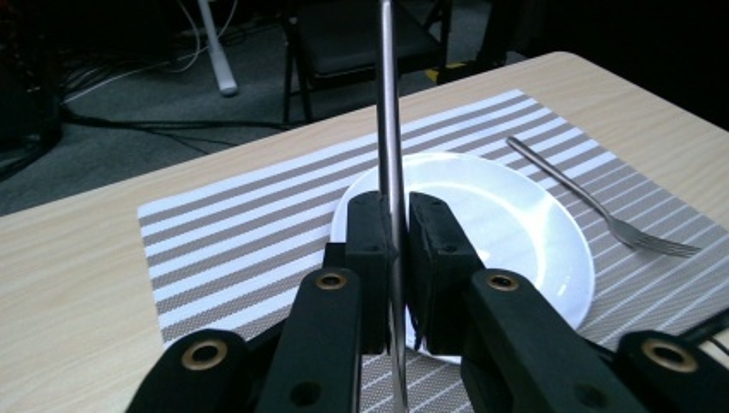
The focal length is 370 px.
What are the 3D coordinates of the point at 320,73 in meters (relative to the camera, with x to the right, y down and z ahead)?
(-0.104, -0.329, 0.922)

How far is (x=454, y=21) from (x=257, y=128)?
134.8cm

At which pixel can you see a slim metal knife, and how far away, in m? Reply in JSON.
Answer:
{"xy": [389, 128], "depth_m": 0.108}

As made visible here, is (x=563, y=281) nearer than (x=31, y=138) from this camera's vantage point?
Yes

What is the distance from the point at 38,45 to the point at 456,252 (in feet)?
6.128

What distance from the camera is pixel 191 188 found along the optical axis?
34.7cm

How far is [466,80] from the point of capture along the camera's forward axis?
0.485m

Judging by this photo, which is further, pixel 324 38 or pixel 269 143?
pixel 324 38

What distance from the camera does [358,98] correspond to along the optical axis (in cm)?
155.7

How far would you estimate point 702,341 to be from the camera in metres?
0.260

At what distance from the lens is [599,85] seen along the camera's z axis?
18.97 inches

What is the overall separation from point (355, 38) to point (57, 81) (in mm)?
1326

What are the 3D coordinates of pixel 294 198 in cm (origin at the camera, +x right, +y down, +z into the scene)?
(-6.2, -0.6, 34.0)

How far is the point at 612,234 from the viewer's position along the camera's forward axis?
318 mm

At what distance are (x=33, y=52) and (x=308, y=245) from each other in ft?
5.377

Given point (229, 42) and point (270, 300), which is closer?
point (270, 300)

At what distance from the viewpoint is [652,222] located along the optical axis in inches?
12.91

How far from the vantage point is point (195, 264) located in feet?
0.957
